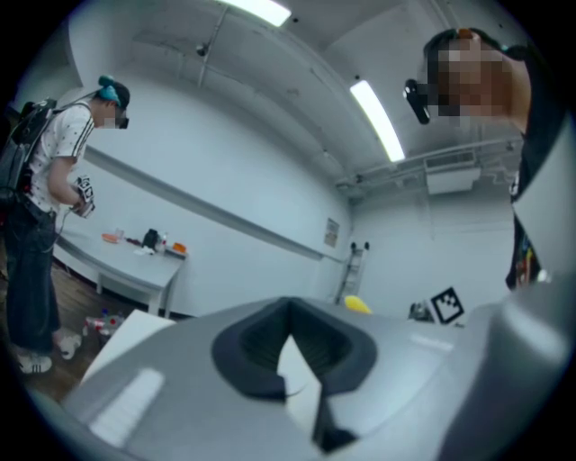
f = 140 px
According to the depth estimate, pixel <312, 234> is 2.43 metres from the camera.
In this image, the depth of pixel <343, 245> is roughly 3.03 metres.
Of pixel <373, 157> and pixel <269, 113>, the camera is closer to pixel <269, 113>.
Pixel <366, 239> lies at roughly 2.79 metres from the camera.
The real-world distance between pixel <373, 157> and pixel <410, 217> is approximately 1.41 metres.
